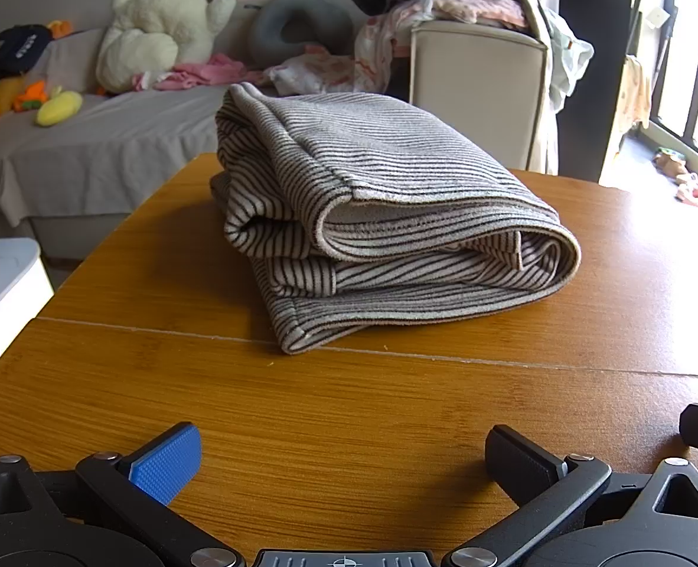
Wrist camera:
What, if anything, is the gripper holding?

The gripper isn't holding anything.

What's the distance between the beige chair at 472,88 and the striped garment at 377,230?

approximately 64.0 centimetres

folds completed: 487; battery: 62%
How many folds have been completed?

487 folds

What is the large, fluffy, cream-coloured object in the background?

It is a plush toy.

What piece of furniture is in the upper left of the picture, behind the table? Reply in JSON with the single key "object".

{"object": "sofa"}

